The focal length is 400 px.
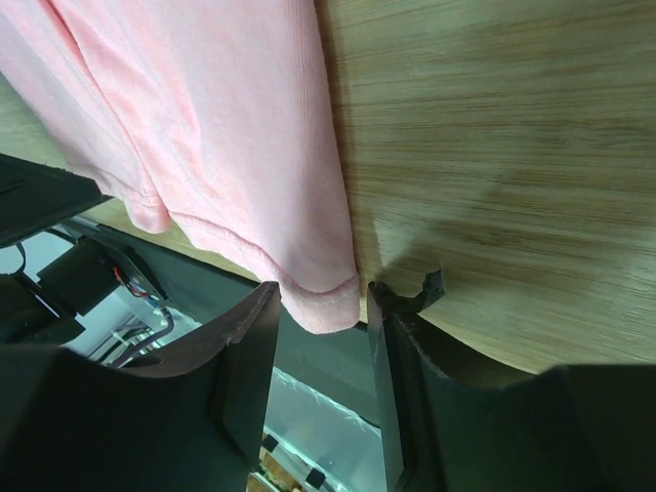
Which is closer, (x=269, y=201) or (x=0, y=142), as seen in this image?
(x=269, y=201)

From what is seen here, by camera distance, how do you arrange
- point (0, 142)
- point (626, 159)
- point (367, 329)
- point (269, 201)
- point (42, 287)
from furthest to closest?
point (0, 142) > point (42, 287) > point (367, 329) > point (269, 201) > point (626, 159)

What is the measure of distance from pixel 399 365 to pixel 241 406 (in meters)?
0.038

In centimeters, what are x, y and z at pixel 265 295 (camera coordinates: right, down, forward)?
(-2.0, 1.6, 12.7)

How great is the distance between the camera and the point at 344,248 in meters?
0.133

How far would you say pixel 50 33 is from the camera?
0.157 m

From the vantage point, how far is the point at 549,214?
8.3 centimetres

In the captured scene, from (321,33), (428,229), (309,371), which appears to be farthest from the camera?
(309,371)

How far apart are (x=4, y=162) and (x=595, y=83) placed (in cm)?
26.7

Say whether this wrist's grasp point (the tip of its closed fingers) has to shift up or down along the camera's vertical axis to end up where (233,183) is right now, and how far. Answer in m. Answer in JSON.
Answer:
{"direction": "up", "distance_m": 0.040}

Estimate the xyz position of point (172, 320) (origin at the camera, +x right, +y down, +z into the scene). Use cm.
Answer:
(-18.7, 8.9, 47.6)

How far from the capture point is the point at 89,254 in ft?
1.337

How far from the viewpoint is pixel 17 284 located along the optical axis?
371 millimetres

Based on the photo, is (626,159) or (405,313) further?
(405,313)

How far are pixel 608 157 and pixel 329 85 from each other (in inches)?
2.39

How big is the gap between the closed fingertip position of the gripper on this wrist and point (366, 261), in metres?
0.022

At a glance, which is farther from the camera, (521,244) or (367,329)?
(367,329)

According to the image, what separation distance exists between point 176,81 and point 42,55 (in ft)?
0.331

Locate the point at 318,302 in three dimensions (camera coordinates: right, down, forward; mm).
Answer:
(-4, 21, 148)

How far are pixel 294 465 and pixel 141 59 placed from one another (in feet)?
2.535

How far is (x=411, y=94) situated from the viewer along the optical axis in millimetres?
84

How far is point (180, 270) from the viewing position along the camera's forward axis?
1.008 feet

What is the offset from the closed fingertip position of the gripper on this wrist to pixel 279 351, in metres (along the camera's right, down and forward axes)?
(-0.033, 0.057, 0.136)

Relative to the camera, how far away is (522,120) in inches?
2.90

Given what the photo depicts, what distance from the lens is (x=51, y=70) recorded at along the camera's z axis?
0.185 m

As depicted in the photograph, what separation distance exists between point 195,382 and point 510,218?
73mm

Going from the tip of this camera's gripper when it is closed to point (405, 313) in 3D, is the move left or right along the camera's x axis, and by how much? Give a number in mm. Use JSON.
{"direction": "right", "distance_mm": 24}
